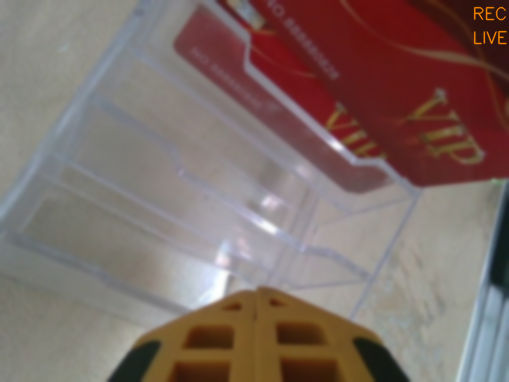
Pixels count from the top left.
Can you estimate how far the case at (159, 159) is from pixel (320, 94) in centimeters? 7
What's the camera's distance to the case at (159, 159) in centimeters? 12
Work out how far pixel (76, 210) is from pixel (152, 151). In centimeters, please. 3
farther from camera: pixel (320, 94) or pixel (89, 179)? pixel (89, 179)
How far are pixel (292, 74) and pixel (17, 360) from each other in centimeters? 12
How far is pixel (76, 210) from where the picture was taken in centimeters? 11
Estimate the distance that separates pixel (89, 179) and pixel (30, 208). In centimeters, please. 2
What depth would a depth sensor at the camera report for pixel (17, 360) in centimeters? 10
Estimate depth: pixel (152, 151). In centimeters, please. 12
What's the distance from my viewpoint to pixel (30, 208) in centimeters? 10
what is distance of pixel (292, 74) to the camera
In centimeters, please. 8
